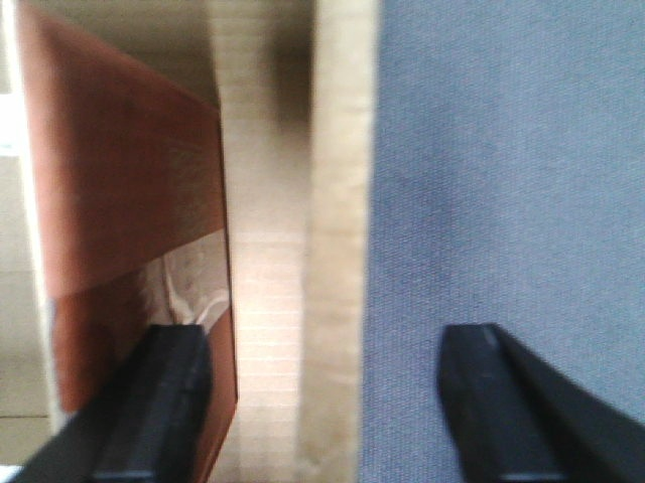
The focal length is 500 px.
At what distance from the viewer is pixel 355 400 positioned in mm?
65

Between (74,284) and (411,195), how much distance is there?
7.65 inches

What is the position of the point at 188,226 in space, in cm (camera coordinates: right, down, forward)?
(-4.0, 0.0, 15.1)

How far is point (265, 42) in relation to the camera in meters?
0.234

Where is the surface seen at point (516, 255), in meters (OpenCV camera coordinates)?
(0.099, 0.015, 0.256)

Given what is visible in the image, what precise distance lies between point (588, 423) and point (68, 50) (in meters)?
0.097

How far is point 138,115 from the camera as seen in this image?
0.364ft

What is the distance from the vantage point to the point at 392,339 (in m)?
0.260

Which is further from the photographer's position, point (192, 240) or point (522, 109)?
point (522, 109)

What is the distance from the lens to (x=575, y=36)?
24.8cm

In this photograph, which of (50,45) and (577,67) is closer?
(50,45)

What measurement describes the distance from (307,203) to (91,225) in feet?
0.538

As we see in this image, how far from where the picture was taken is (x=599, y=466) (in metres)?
0.063

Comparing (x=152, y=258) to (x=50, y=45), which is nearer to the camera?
(x=50, y=45)

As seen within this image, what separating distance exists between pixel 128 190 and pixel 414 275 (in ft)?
0.591

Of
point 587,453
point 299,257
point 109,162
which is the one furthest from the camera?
point 299,257

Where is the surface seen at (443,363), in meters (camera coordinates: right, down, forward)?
(0.025, 0.028, 0.100)

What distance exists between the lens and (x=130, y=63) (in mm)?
107

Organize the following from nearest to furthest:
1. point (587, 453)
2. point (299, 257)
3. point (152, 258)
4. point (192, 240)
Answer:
point (587, 453) < point (152, 258) < point (192, 240) < point (299, 257)

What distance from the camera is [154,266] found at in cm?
11.8

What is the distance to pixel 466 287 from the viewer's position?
0.258 metres

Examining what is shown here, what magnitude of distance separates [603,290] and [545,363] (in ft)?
0.655

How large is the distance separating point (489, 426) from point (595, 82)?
0.752 ft
